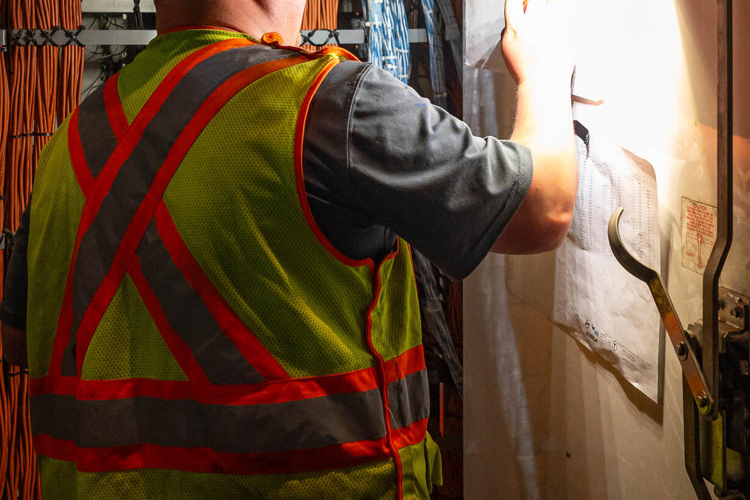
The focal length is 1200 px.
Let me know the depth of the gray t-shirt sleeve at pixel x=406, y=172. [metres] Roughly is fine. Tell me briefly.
Approximately 1.6 m.
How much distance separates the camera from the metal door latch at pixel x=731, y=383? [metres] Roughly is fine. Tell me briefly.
Estimated at 1.4 m.
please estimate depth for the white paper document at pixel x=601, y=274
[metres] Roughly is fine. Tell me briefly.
It's roughly 1.8 m from the lens.
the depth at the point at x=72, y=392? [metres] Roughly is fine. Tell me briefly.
1.6 m from the camera.
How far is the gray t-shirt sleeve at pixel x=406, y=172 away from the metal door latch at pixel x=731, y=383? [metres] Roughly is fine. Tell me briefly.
The distance is about 0.5 m.
